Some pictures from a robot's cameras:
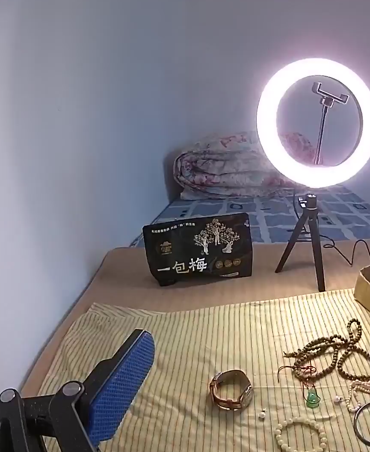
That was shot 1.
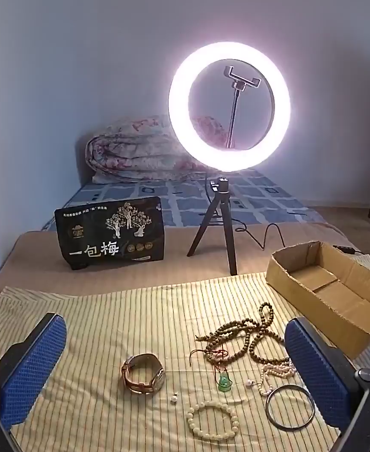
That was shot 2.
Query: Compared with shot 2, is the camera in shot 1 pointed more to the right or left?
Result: left
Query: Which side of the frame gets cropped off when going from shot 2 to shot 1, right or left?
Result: right
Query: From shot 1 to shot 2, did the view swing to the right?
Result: yes
